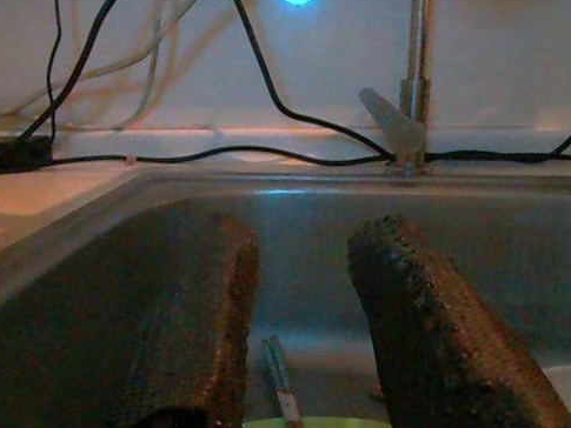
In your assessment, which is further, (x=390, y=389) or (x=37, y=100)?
(x=37, y=100)

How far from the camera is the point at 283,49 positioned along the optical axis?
48.7cm

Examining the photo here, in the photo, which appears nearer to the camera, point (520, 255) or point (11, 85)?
point (520, 255)

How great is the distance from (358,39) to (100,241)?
1.039ft

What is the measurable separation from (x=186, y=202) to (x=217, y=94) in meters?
0.15

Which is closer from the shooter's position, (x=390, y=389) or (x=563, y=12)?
(x=390, y=389)

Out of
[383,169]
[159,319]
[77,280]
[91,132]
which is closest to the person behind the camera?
[159,319]

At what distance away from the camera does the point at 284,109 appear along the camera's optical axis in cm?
45.8

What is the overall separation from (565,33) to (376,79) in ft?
0.60

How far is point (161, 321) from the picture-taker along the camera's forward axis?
0.07 meters

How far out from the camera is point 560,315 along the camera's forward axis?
1.380 ft

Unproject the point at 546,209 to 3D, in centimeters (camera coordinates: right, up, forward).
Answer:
(22.1, 0.4, 40.9)

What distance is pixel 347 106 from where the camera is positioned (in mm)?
497

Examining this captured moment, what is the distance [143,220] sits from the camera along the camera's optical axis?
385mm

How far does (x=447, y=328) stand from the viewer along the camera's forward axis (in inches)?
2.62

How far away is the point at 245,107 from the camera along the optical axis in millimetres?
516

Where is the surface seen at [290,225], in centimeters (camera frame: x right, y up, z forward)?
(0.4, -1.0, 44.1)

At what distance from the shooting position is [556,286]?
0.42m

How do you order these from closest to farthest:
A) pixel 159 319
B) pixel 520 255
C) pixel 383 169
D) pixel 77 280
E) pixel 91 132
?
pixel 159 319 < pixel 77 280 < pixel 520 255 < pixel 383 169 < pixel 91 132

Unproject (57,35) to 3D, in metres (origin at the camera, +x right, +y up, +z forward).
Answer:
(-0.245, 0.191, 0.499)

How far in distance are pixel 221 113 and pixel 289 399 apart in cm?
30.2

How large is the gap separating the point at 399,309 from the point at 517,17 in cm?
48.0

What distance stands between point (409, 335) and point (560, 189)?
0.40 meters
